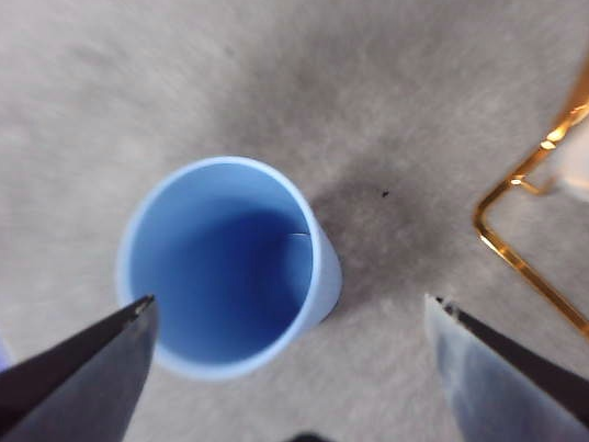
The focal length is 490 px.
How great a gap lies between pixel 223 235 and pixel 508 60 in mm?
184

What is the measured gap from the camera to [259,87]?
31.3cm

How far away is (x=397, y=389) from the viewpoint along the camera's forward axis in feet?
0.855

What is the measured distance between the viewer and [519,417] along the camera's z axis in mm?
92

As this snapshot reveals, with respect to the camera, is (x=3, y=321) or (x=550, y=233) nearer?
(x=550, y=233)

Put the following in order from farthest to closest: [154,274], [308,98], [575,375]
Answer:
[308,98] → [154,274] → [575,375]

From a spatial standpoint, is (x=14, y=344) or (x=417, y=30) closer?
(x=417, y=30)

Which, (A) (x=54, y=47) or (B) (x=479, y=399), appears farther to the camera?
(A) (x=54, y=47)

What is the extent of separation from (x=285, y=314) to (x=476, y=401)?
182 millimetres

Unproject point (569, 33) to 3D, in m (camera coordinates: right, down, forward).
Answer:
(0.149, -0.102, 0.266)

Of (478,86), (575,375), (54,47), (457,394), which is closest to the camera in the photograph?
(575,375)

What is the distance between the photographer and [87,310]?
12.62 inches

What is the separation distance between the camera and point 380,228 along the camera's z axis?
0.909 ft

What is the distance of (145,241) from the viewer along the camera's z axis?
8.22 inches

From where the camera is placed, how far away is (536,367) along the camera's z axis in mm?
95

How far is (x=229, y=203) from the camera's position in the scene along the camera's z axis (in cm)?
23.8

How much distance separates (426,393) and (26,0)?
0.398m

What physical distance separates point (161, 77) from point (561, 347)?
0.941 ft

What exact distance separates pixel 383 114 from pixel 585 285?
13.8cm

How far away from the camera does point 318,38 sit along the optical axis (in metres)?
0.308

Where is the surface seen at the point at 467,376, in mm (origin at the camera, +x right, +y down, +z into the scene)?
(39, 35, 111)

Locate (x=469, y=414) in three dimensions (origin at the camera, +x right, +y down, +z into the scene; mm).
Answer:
(39, 43, 111)

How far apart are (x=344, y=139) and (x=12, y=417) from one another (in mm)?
243
